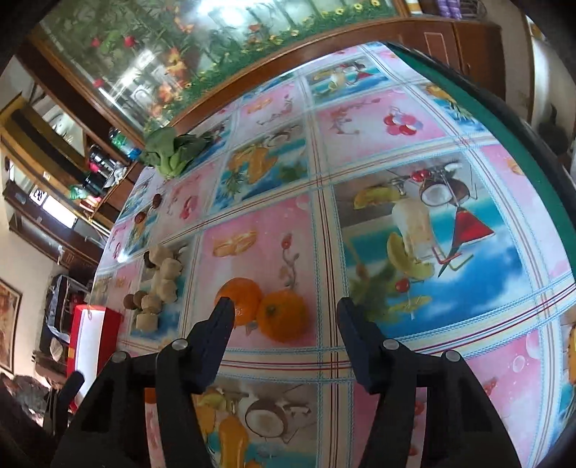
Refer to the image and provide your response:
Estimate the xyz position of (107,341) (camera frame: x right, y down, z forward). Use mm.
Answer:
(-273, 151, 233)

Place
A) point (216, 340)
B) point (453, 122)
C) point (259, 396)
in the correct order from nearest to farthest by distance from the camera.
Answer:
point (216, 340) < point (259, 396) < point (453, 122)

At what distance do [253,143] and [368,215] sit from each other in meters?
0.215

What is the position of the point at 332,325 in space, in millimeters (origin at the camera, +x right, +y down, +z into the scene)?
(29, 50, 128)

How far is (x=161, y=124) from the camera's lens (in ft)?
3.656

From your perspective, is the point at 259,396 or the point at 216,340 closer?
the point at 216,340

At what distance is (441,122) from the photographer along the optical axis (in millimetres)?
154

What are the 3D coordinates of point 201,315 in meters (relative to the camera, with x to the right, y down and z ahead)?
(-0.076, 0.065, 0.185)

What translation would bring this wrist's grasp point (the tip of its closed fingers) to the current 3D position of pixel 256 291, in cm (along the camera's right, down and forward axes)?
(-2.2, -0.1, 3.2)

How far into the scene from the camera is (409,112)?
18.1cm

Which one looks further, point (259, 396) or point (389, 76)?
point (389, 76)

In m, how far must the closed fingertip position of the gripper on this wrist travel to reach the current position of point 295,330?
0.021

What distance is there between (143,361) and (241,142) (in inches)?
12.89

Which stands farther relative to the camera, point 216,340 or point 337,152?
point 337,152

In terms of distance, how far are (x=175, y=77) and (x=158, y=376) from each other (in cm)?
140.5

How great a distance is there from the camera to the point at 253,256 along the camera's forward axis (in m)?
0.188

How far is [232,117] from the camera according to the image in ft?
1.270

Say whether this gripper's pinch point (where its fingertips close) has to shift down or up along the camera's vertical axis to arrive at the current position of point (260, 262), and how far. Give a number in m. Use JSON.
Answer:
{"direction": "up", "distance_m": 0.021}

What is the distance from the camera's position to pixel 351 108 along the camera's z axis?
229 millimetres

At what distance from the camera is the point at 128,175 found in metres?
1.207

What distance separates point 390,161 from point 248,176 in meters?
0.161

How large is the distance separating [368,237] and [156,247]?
22.9 centimetres

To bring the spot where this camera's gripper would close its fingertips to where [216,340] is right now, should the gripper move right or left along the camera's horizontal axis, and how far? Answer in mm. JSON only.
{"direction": "left", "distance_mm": 30}

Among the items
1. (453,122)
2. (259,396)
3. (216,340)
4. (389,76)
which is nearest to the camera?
(216,340)

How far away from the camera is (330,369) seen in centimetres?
11.5

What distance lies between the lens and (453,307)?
95 mm

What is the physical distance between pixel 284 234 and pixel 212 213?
0.378 ft
